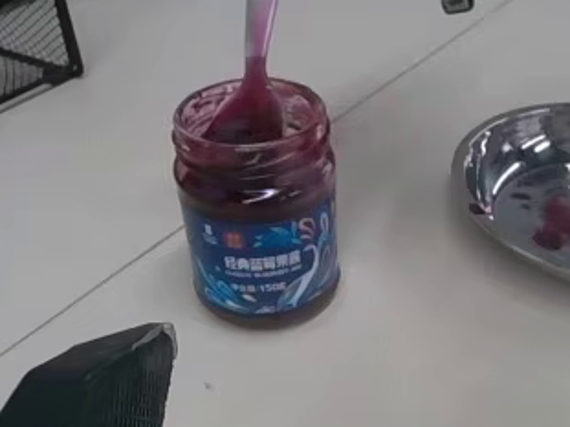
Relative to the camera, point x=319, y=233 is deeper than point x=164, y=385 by 163 mm.
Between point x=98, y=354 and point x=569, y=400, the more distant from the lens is point x=569, y=400.
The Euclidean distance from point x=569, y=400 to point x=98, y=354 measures 199 mm.
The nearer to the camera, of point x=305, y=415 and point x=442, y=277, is point x=305, y=415.
